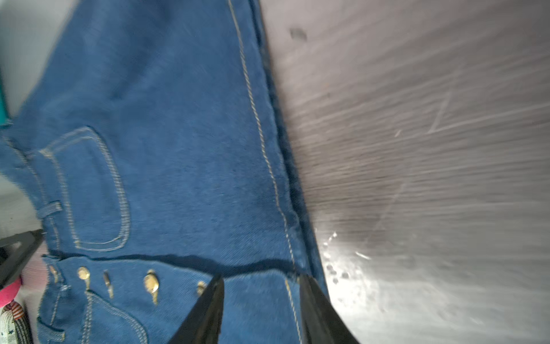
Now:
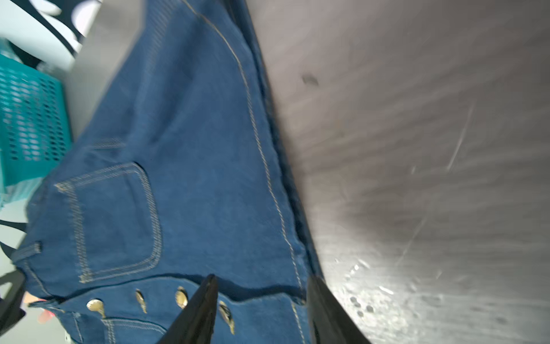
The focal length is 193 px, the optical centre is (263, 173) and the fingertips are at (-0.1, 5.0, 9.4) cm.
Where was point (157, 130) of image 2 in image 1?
[119, 83]
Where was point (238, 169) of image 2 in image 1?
[225, 130]
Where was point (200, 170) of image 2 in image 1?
[178, 133]
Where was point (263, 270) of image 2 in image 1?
[251, 244]
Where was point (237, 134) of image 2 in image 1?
[224, 89]
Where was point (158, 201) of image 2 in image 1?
[123, 173]
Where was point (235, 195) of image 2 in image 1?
[220, 161]
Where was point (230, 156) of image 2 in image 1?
[215, 115]
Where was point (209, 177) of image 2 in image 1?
[188, 141]
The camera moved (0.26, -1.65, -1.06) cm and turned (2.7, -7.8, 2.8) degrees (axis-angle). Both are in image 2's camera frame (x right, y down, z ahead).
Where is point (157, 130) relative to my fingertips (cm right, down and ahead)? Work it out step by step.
Same point in image 1: (119, 83)
Lens distortion: small, but non-square pixels can throw off triangulation
Estimated depth ≈ 18.2 cm
Right of the camera ≈ -10.1 cm
Down from the camera ≈ -3.9 cm
From the fingertips = (right, down, depth) - fingertips = (-10.1, -3.9, 18.2) - (-0.1, 5.0, 9.4) = (-10.0, -8.9, 8.8) cm
If I closed now, would that point be between the fingertips? no
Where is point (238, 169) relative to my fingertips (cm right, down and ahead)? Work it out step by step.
Same point in image 1: (225, 130)
Lens distortion: small, but non-square pixels can throw off triangulation
Estimated depth ≈ 14.9 cm
Right of the camera = (x - centre x) · depth / focal length = (238 - 263) · 14.9 / 193 = -1.9 cm
Down from the camera = (y - centre y) · depth / focal length = (169 - 173) · 14.9 / 193 = -0.3 cm
From the fingertips = (right, down, depth) - fingertips = (-1.9, -0.3, 14.9) - (-0.1, 5.0, 9.4) = (-1.8, -5.3, 5.5) cm
If I closed now, would that point be between the fingertips? no
